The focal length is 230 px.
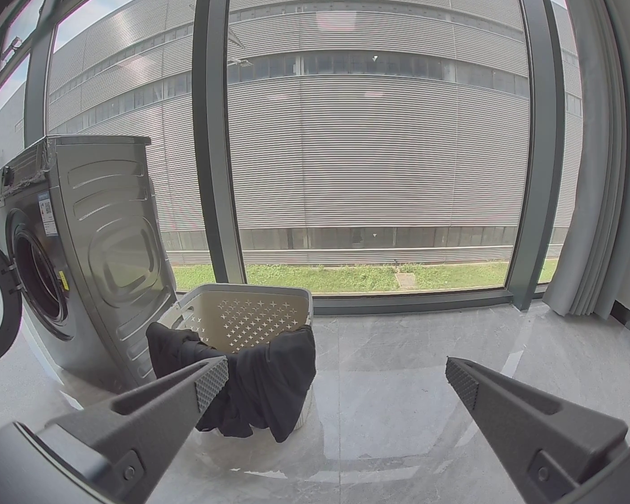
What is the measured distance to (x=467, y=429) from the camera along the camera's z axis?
48.7cm

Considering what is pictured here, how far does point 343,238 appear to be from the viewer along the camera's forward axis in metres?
1.009

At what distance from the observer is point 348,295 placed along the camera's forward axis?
1.107 meters

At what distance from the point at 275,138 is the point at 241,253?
1.755 feet

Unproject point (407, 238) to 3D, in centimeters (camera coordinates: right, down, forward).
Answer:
(41.0, -5.7, 98.9)

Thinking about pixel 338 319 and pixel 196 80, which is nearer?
pixel 196 80

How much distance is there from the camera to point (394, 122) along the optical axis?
2.671 feet

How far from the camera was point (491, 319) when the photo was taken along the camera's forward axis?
0.911 meters

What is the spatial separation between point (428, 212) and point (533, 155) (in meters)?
0.615

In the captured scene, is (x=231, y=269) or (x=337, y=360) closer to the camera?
(x=337, y=360)

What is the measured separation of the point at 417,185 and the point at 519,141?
0.575 m

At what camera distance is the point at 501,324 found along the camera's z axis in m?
0.868

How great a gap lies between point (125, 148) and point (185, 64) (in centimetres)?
51.4

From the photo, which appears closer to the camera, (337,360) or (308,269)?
(337,360)

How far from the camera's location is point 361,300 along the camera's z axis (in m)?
1.086

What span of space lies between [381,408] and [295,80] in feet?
3.929

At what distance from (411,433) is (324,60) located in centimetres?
129.4

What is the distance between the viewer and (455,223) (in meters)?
0.939

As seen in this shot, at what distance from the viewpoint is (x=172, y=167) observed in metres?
0.908

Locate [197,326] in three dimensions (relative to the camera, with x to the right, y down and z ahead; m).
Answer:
(-0.360, 0.227, 0.659)

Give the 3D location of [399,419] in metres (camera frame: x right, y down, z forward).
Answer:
(0.239, 0.496, 0.569)
